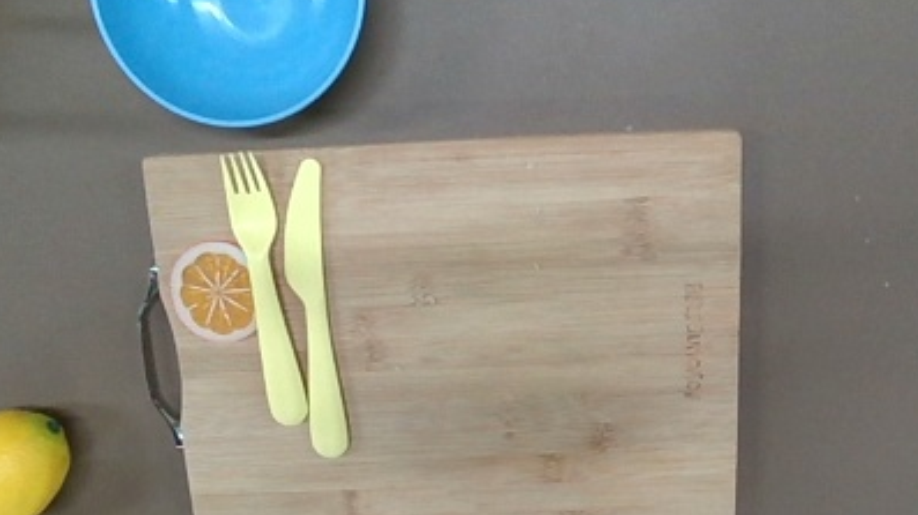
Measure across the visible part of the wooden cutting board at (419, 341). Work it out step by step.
Actual span ~ 32.5 cm
Opposite edges: (175, 351), (739, 328)
Span in pixels = sqrt((739 - 175)**2 + (351 - 328)**2) = 564 px
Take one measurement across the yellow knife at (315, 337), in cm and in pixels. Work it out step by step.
Actual span ~ 16.6 cm
Opposite edges: (297, 172), (328, 455)
Span in pixels = sqrt((328 - 297)**2 + (455 - 172)**2) = 285 px
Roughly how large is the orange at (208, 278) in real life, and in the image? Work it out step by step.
Actual span ~ 5.7 cm
Opposite edges: (202, 243), (220, 340)
Span in pixels = sqrt((220 - 202)**2 + (340 - 243)**2) = 99 px
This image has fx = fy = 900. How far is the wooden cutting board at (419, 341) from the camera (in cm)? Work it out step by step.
Depth = focal length * actual span / span in pixels = 900 * 32.5 / 564 = 51.9 cm
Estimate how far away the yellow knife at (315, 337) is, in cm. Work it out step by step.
Depth = focal length * actual span / span in pixels = 900 * 16.6 / 285 = 52.4 cm
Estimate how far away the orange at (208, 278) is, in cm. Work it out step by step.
Depth = focal length * actual span / span in pixels = 900 * 5.7 / 99 = 51.8 cm
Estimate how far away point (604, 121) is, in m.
0.496
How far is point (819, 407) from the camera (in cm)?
53.5
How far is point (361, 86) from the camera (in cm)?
49.4
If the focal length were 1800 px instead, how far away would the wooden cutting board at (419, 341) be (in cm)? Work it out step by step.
Depth = focal length * actual span / span in pixels = 1800 * 32.5 / 564 = 103.7 cm
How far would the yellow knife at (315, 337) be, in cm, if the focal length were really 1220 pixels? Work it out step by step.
Depth = focal length * actual span / span in pixels = 1220 * 16.6 / 285 = 71.1 cm
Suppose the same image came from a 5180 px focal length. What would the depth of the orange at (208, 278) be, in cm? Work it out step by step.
Depth = focal length * actual span / span in pixels = 5180 * 5.7 / 99 = 298.2 cm
